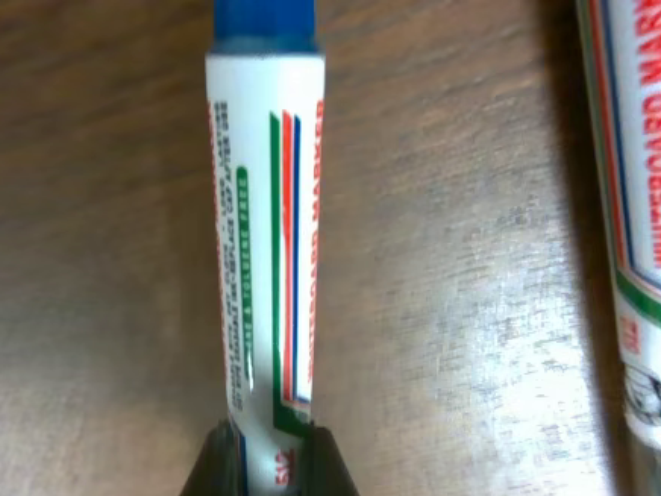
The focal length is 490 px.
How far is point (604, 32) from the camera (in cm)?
6.4
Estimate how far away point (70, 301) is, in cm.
9.4
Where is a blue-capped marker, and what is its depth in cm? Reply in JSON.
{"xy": [266, 58], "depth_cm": 6.0}
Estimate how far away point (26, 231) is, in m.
0.087
